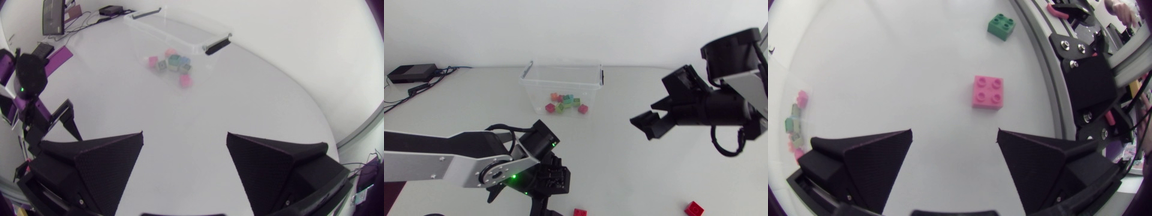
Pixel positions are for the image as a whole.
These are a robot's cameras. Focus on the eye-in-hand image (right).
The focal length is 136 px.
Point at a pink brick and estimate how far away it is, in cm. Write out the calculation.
Location: (988, 92)
Edge pixels: (986, 108), (989, 76)
Size in the image = sqrt((989 - 986)^2 + (108 - 76)^2) = 32 px
True size ≈ 3.3 cm
Depth = focal length * true size / size in the image = 136 * 3.3 / 32 = 14.0 cm
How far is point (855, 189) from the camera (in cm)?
3.7
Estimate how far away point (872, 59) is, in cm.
18.1
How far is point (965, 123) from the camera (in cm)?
14.8
